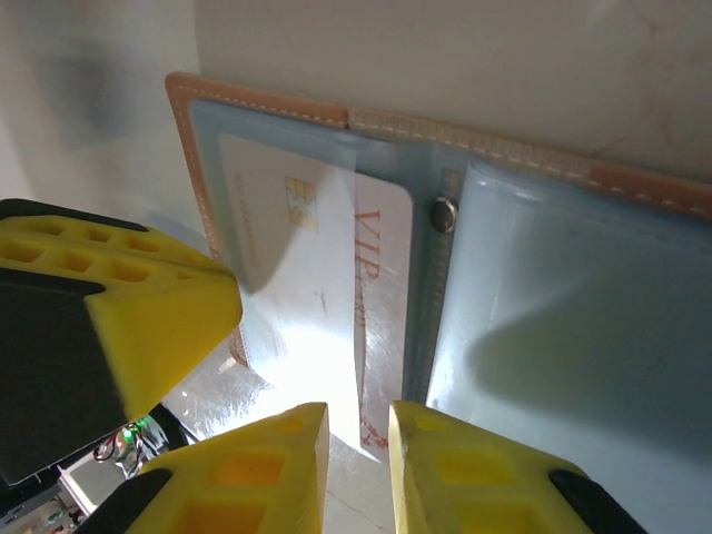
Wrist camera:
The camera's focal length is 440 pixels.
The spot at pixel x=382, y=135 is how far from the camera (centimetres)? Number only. 8.4
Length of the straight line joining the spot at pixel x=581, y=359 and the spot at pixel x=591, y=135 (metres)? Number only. 0.038
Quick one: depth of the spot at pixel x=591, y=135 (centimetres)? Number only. 6.1
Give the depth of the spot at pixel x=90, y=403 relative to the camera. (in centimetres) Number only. 10.3
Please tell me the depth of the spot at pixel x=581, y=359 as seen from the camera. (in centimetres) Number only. 7.6
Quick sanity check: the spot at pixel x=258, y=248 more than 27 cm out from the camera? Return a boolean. False
